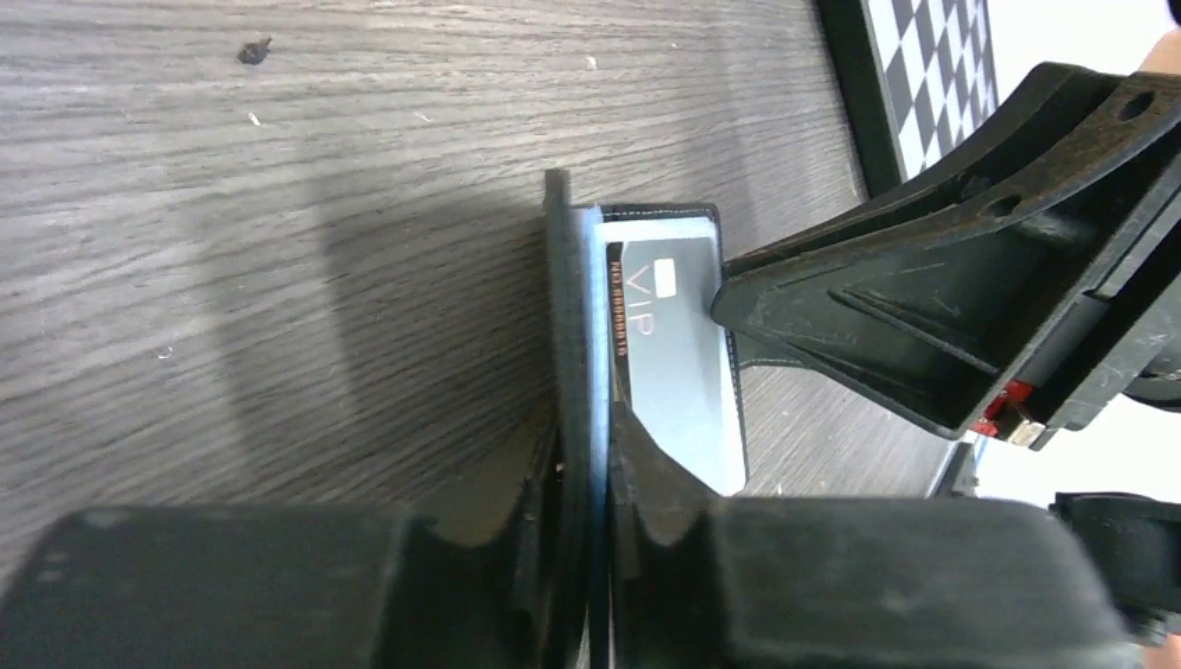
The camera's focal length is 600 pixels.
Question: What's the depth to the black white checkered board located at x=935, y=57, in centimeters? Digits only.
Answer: 37.2

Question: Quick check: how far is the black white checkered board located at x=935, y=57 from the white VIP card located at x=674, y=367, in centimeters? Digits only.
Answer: 32.8

